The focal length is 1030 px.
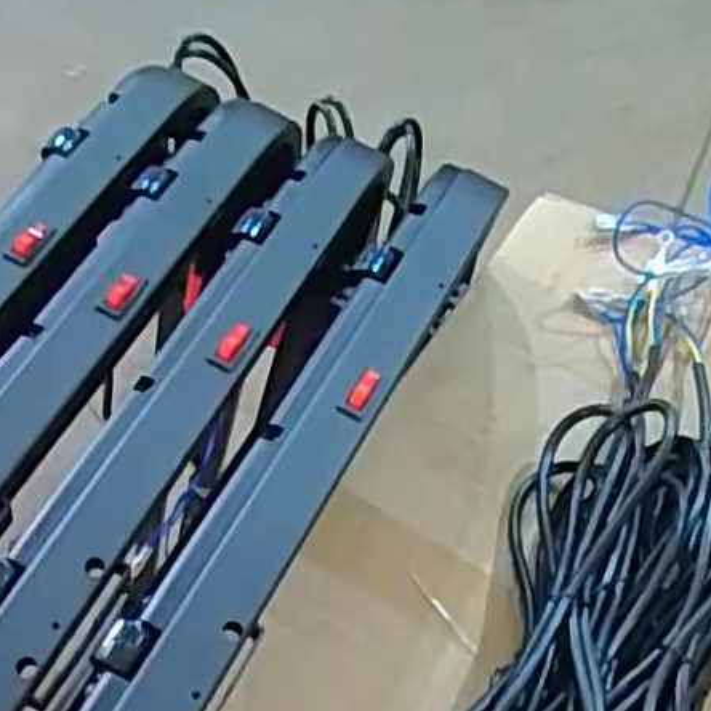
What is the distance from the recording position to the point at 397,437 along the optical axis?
1.954 ft

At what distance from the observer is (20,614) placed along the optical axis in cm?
41.3

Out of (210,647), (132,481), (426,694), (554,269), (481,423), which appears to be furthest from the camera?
(554,269)

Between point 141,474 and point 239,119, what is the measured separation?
25.7cm

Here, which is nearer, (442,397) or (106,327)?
(106,327)

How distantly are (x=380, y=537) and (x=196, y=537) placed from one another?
0.149 meters

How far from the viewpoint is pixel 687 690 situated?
47.0 centimetres

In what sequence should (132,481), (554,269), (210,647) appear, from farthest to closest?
1. (554,269)
2. (132,481)
3. (210,647)

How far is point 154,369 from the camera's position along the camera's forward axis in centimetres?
50.0

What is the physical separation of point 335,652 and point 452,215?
0.231 m

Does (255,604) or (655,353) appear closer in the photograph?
(255,604)

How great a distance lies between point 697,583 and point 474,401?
0.528ft

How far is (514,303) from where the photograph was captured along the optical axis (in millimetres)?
657

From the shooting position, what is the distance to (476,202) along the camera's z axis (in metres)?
0.545

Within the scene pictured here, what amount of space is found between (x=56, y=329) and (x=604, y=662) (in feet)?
1.019

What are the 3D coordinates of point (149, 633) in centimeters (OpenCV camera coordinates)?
(-8.3, 11.2, 40.5)

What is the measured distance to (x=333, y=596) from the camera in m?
0.535

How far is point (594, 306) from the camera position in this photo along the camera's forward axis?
0.646m

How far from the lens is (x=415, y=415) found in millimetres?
603

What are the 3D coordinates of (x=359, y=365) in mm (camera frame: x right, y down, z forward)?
(2, 5, 487)

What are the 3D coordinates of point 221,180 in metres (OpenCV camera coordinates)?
(-0.075, -0.098, 0.585)

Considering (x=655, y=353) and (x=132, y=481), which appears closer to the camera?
(x=132, y=481)

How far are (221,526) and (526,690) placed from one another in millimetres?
153
